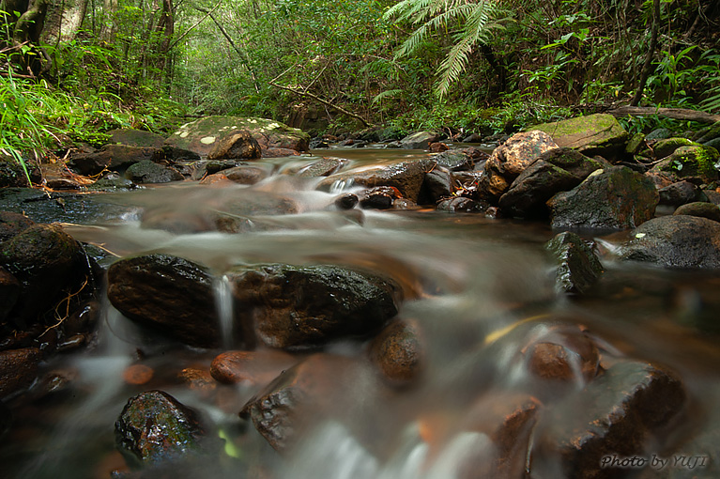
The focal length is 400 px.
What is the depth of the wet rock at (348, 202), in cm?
462.1
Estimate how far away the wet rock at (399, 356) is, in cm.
204.9
